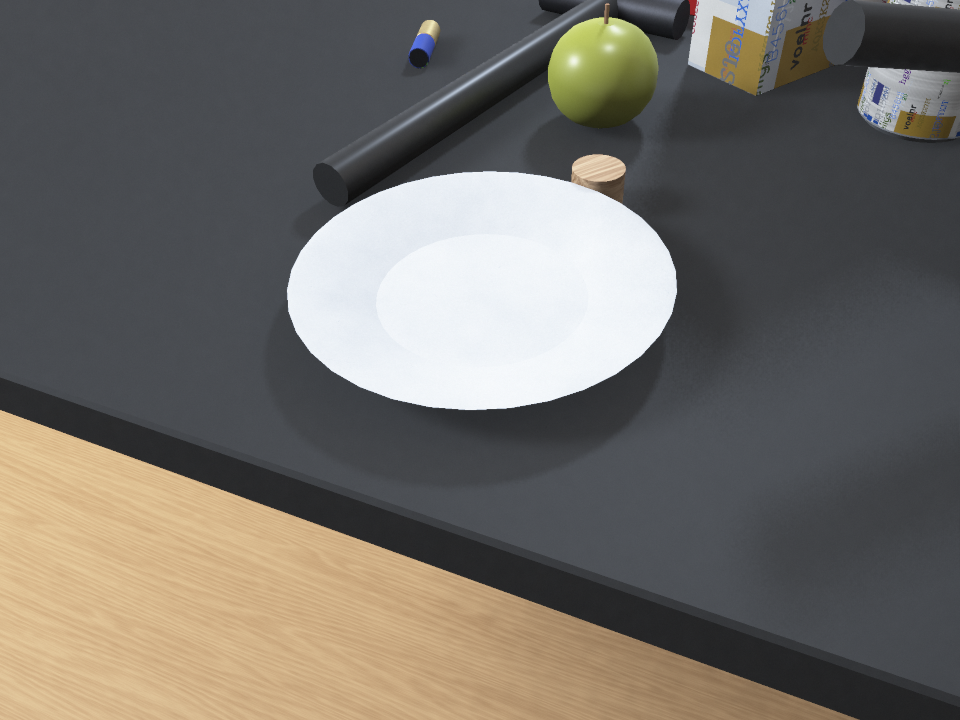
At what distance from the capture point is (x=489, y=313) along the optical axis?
361 mm

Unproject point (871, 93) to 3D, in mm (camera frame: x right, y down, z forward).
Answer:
(223, -152, 469)

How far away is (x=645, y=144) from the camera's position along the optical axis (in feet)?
1.553

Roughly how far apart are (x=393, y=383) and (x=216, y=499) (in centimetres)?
98.2

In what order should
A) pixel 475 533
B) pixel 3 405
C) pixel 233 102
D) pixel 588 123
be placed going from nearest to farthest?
pixel 475 533 < pixel 3 405 < pixel 588 123 < pixel 233 102

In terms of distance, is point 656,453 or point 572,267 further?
point 572,267

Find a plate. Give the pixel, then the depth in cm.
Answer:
[482, 290], 37.3 cm

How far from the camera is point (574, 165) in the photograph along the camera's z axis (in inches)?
16.42

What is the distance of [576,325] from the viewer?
13.89 inches

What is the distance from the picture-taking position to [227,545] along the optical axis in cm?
114.8

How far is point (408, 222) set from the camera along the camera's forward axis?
15.89 inches

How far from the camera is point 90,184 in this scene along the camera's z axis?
462mm

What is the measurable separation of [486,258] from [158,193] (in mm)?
195

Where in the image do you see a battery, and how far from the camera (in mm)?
(424, 44), 556 mm

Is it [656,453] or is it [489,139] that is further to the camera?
[489,139]

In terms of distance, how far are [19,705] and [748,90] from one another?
3.426 feet

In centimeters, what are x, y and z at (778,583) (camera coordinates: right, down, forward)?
(9.6, 7.2, 26.3)

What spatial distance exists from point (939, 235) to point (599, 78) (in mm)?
190

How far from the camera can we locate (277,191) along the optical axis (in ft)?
1.474
